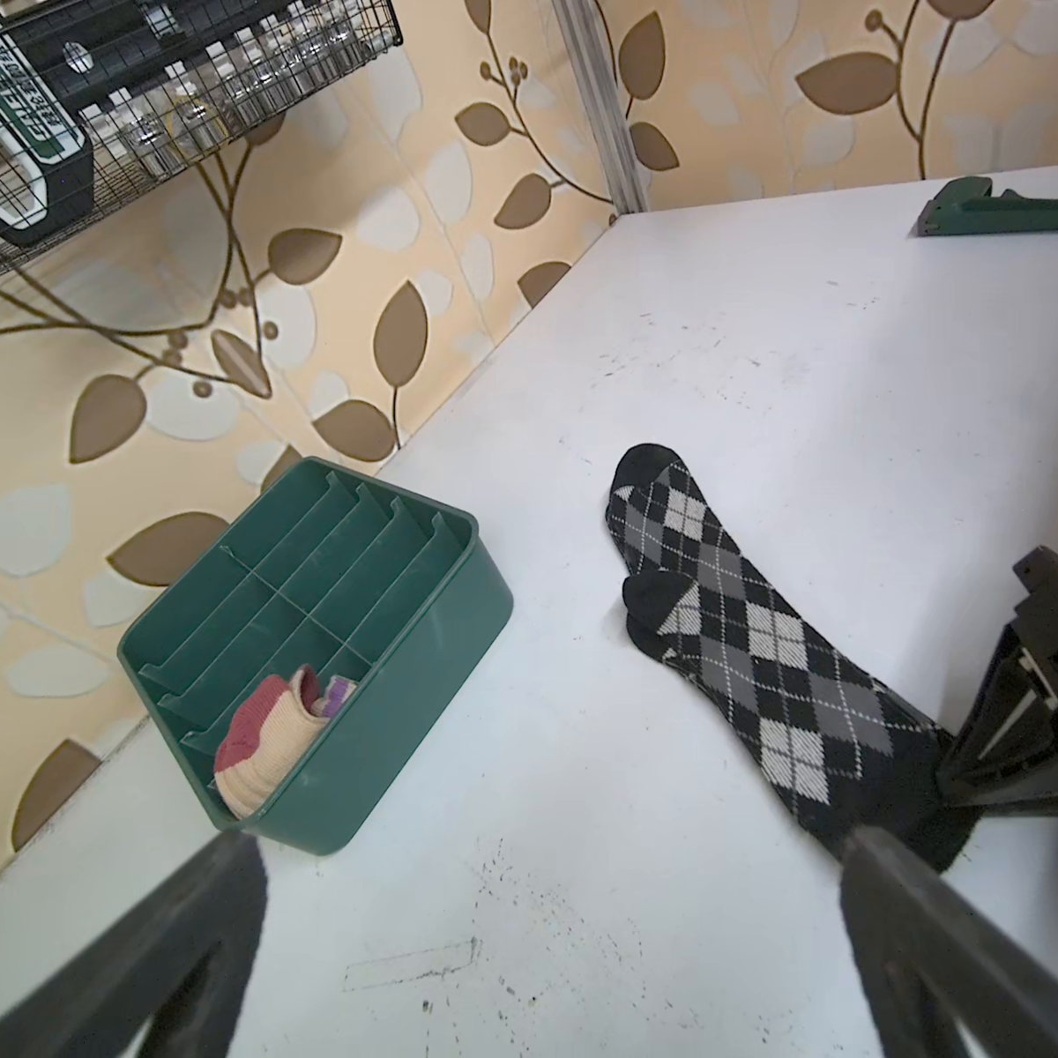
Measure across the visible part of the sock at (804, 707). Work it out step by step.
Physical size ≈ 29.0 cm
Opposite edges: (607, 504), (952, 860)
Size in the image = √((952 - 607)² + (860 - 504)²) = 496 px
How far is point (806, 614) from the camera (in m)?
0.367
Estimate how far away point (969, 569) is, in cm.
34.2
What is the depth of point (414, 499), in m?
0.473
